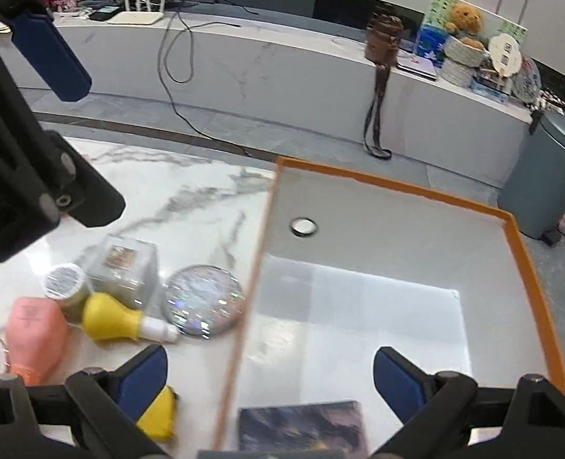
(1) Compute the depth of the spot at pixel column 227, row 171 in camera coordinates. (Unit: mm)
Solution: 481
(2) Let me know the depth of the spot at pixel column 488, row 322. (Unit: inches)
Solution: 12.4
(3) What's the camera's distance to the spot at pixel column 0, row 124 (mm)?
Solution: 69
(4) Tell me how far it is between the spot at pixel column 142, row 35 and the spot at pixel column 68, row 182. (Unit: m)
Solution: 1.409
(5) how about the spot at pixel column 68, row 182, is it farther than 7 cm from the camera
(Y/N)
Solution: Y.
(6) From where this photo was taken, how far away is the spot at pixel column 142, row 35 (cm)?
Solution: 124.3
